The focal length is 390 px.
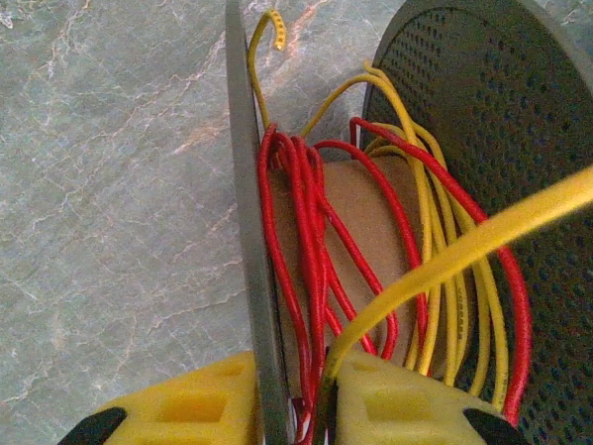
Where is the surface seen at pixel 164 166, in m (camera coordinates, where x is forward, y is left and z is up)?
(0.240, 0.082, 0.034)

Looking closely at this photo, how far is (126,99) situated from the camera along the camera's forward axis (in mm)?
230

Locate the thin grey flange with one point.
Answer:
(246, 181)

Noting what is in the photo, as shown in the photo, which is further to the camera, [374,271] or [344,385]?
[374,271]

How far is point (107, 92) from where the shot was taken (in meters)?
0.228

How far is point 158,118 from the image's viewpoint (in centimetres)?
23.4

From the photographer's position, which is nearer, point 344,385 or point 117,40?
point 344,385

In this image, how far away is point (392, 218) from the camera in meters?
0.117

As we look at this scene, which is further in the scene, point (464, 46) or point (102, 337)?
point (102, 337)

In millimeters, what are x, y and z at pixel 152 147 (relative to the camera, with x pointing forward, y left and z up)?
(237, 88, 46)

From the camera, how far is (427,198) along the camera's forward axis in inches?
4.43

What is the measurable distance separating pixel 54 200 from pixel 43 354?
0.348 feet

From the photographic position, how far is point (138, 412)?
63 millimetres

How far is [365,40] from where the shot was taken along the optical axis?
0.236 m

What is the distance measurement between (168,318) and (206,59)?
0.549ft

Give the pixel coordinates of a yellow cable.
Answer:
(475, 241)

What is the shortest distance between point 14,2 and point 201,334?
22.6 centimetres

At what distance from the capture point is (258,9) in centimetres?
22.7

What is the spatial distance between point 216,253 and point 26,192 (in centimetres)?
12.2
